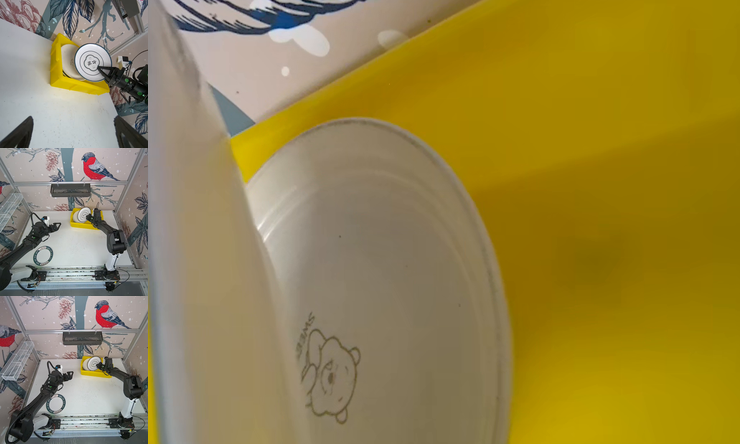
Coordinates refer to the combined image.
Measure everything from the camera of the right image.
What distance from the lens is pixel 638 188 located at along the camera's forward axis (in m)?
0.243

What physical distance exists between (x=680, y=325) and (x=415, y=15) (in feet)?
0.695

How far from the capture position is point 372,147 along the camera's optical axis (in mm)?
189

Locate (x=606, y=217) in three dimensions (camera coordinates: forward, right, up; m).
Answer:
(0.243, 0.066, 0.000)

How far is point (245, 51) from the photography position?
0.306 metres

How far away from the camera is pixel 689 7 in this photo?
196mm

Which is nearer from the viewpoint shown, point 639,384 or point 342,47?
point 639,384

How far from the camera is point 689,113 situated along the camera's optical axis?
0.237 metres

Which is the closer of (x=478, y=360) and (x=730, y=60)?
(x=478, y=360)

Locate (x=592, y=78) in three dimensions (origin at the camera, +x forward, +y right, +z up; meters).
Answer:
(0.218, 0.051, 0.049)

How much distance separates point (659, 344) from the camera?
0.215 metres

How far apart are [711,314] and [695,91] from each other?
79 millimetres

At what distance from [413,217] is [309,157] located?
0.067m

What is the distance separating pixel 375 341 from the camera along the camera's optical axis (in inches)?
7.06

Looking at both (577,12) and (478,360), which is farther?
(577,12)

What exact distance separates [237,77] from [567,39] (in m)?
0.217

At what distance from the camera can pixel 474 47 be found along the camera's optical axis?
0.661 feet
